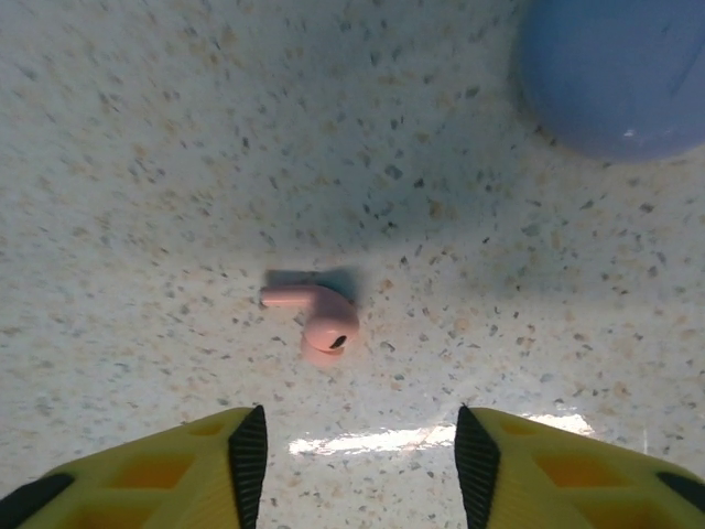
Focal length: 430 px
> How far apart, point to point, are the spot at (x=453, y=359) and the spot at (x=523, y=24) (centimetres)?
Approximately 9 cm.
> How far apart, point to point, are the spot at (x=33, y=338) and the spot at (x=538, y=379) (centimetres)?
Approximately 18 cm.
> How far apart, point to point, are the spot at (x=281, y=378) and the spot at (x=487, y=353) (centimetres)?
Approximately 7 cm.
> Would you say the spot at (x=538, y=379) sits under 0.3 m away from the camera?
Yes.
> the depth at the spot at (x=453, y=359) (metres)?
Approximately 0.13 m.
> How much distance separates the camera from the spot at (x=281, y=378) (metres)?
Approximately 0.14 m.
